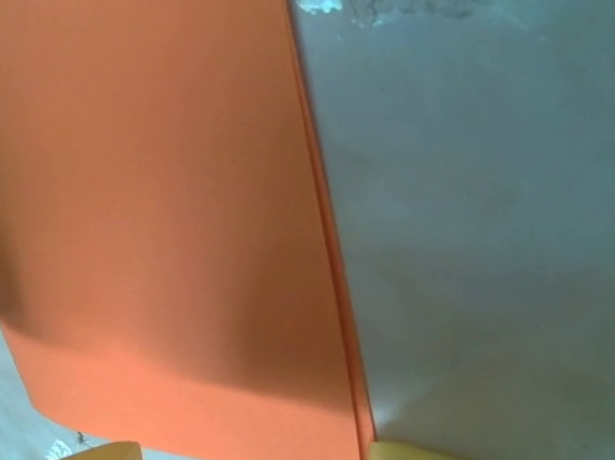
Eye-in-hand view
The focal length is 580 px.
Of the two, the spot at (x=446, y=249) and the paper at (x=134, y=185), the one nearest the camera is the spot at (x=446, y=249).
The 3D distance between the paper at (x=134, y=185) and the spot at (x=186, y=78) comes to 2.2 cm.
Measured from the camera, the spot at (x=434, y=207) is 7.2 cm away.
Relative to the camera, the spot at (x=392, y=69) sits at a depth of 6.8 cm.
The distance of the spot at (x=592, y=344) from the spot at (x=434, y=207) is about 2.4 cm.
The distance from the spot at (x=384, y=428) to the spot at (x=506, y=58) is 5.6 cm.
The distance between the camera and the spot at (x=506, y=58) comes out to 6.3 cm.
